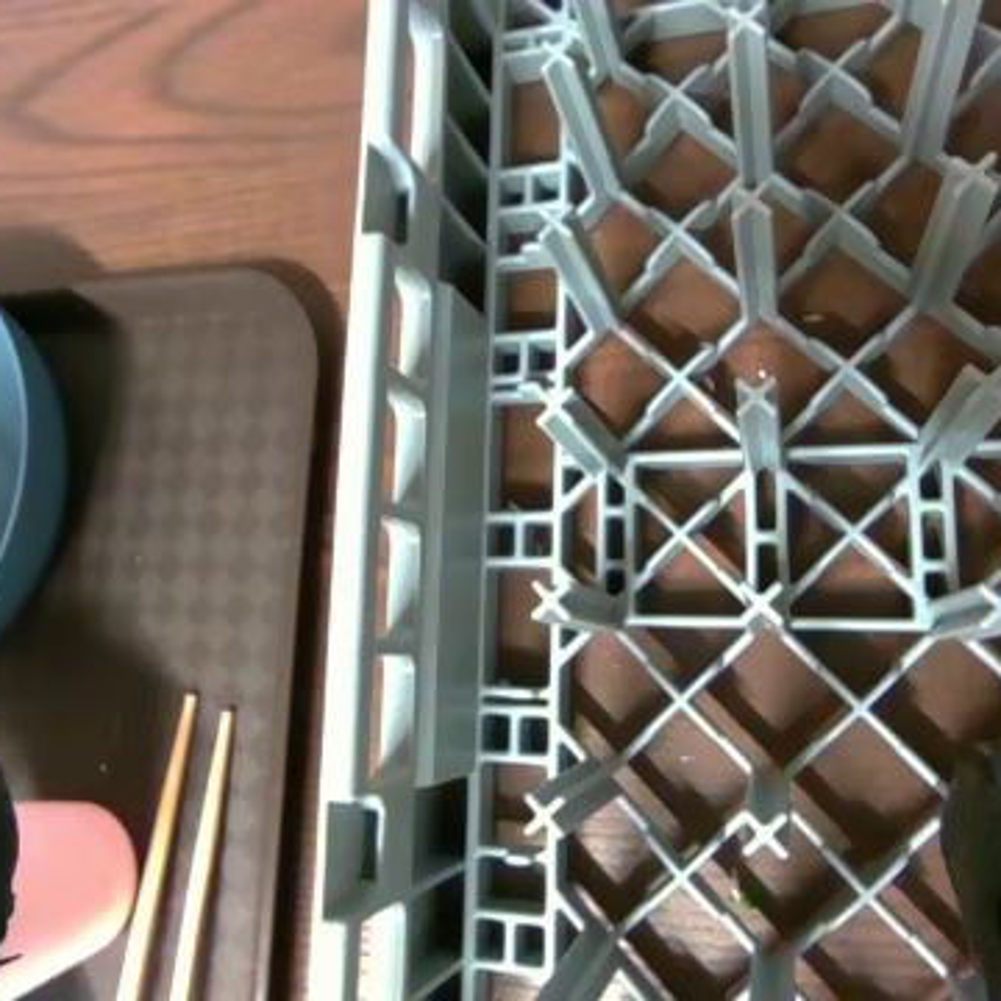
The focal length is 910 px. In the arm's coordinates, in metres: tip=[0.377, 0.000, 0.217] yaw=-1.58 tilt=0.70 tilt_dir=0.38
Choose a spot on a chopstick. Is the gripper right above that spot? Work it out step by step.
Chopstick: pixel (196, 918)
Where the gripper would land: (695, 733)
Offset right in the image ≈ -0.190 m
Offset up in the image ≈ -0.073 m
Image right, in the arm's axes = (cos(yaw), sin(yaw)) = (cos(-1.58), sin(-1.58)) = (-0.009, -1.000)
Image up, in the arm's axes = (-sin(yaw), cos(yaw)) = (1.000, -0.009)
Move = offset right × image right + offset up × image up = -0.190 × (-0.009, -1.000) + (-0.073) × (1.000, -0.009) = (-0.071, 0.191) m
Target = tip + move = (0.377, 0.000) + (-0.071, 0.191) = (0.306, 0.191) m
Length of the move = √((-0.071)² + 0.191²) = 0.204 m
Lined up (within 0.02 m)? 0.204 ≥ 0.02, so no
